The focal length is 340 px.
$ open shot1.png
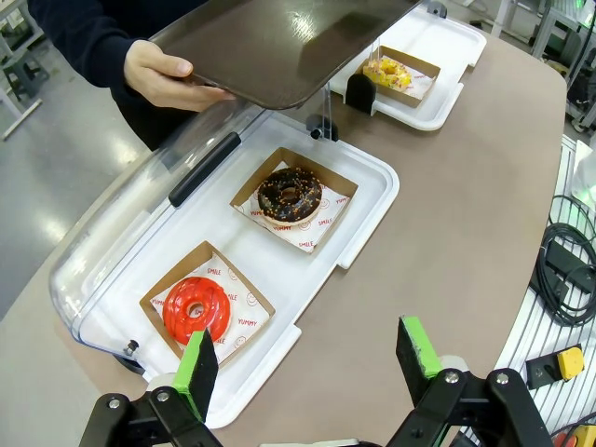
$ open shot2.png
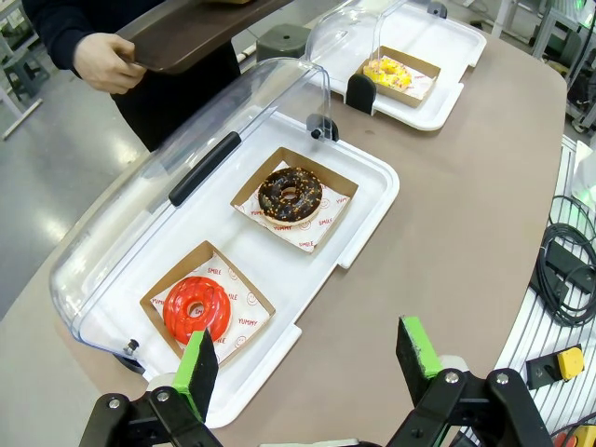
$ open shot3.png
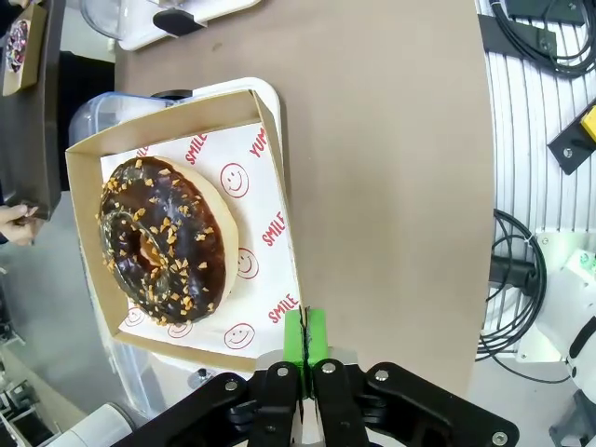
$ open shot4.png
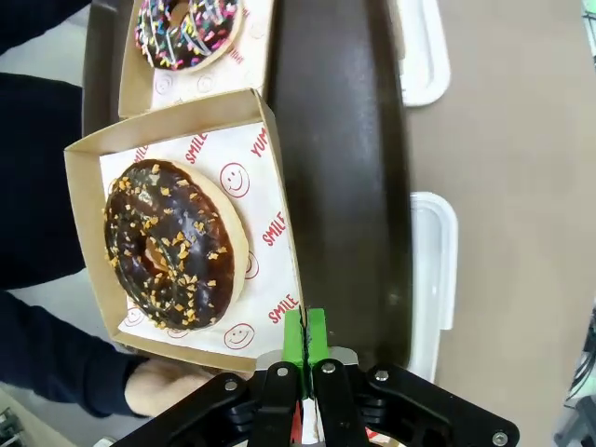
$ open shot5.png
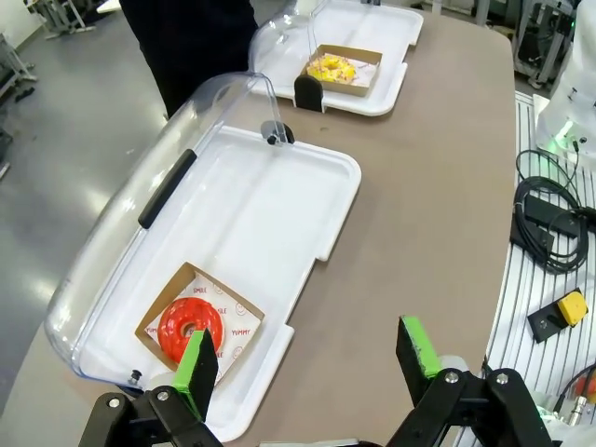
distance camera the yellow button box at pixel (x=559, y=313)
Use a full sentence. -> The yellow button box at pixel (x=559, y=313) lies at roughly 49.8cm from the camera.
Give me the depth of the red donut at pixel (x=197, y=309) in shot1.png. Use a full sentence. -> The camera is separated from the red donut at pixel (x=197, y=309) in shot1.png by 41.9cm.
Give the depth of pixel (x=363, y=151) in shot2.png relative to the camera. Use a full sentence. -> The scene depth at pixel (x=363, y=151) in shot2.png is 55.3cm.
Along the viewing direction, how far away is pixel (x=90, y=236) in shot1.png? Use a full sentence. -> The distance from the camera to pixel (x=90, y=236) in shot1.png is 31.4cm.
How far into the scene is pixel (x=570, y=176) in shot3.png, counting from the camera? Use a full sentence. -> The camera is separated from pixel (x=570, y=176) in shot3.png by 40.9cm.
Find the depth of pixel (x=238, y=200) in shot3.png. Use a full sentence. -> The camera is separated from pixel (x=238, y=200) in shot3.png by 16.6cm.
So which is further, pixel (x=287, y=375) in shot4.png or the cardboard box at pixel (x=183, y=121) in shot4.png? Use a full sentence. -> Out of pixel (x=287, y=375) in shot4.png and the cardboard box at pixel (x=183, y=121) in shot4.png, the one further from the camera is the cardboard box at pixel (x=183, y=121) in shot4.png.
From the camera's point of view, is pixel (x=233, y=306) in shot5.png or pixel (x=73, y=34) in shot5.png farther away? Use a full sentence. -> Of pixel (x=73, y=34) in shot5.png and pixel (x=233, y=306) in shot5.png, the more remote from the camera is pixel (x=73, y=34) in shot5.png.
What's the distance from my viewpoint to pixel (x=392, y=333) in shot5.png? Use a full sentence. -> Seen from the camera, pixel (x=392, y=333) in shot5.png lies at a depth of 41.7cm.
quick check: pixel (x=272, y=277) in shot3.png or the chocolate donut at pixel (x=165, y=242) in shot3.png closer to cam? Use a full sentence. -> When pixel (x=272, y=277) in shot3.png and the chocolate donut at pixel (x=165, y=242) in shot3.png are compared by distance to the camera, the closer is the chocolate donut at pixel (x=165, y=242) in shot3.png.
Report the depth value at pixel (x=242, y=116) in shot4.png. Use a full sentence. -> From the lens, pixel (x=242, y=116) in shot4.png is about 15.6cm away.
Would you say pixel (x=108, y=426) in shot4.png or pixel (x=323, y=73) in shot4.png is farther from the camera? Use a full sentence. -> Given pixel (x=108, y=426) in shot4.png and pixel (x=323, y=73) in shot4.png, the farther one from the lens is pixel (x=108, y=426) in shot4.png.
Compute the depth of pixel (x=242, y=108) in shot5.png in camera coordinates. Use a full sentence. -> The camera sees pixel (x=242, y=108) in shot5.png at a depth of 44.3cm.
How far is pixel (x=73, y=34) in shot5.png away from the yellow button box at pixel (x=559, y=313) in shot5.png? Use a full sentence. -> The vector from pixel (x=73, y=34) in shot5.png to the yellow button box at pixel (x=559, y=313) in shot5.png has a length of 536.7cm.
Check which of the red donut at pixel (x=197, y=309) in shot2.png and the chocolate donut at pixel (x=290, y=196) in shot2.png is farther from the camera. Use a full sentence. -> Of the red donut at pixel (x=197, y=309) in shot2.png and the chocolate donut at pixel (x=290, y=196) in shot2.png, the one sitting further away is the chocolate donut.
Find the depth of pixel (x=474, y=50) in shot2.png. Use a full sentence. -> Looking through the camera, pixel (x=474, y=50) in shot2.png is about 66.0cm away.
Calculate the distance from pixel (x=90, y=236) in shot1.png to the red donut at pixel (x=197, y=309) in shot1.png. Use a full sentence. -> Measured point to point, pixel (x=90, y=236) in shot1.png and the red donut at pixel (x=197, y=309) in shot1.png are 17.0cm apart.
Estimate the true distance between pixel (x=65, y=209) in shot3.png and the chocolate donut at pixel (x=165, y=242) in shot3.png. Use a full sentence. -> The real-world distance between pixel (x=65, y=209) in shot3.png and the chocolate donut at pixel (x=165, y=242) in shot3.png is approximately 256.8cm.
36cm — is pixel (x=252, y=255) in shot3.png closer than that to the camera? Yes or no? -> yes
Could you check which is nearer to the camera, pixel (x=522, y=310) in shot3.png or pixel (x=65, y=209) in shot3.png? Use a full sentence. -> Pixel (x=522, y=310) in shot3.png and pixel (x=65, y=209) in shot3.png differ in depth, and the closer of them is pixel (x=522, y=310) in shot3.png.
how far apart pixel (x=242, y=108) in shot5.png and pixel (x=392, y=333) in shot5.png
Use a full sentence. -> A string stretched from pixel (x=242, y=108) in shot5.png to pixel (x=392, y=333) in shot5.png would measure 36.6cm.
